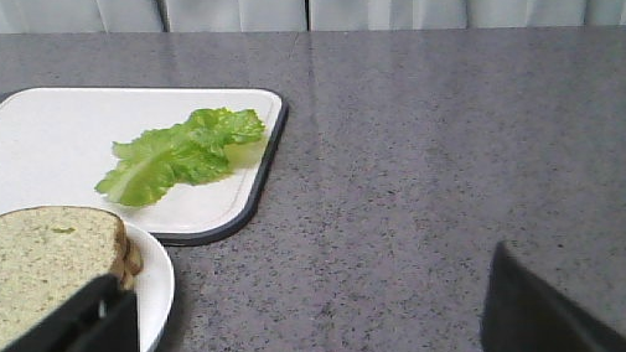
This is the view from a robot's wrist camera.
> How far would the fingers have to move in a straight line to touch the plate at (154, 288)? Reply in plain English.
The plate at (154, 288) is located 29.1 centimeters from the end effector's fingertips.
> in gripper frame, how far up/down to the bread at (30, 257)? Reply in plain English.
The up/down move of the end effector in its own frame that lines it up with the bread at (30, 257) is 12.6 centimeters down.
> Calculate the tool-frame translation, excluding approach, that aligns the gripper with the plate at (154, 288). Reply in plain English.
Aligning the claw with the plate at (154, 288) in the gripper's own frame takes 9.4 centimeters left and 14.8 centimeters down.
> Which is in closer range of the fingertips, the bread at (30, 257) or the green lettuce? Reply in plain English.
Of the bread at (30, 257) and the green lettuce, the one the claw is nearest to is the bread.
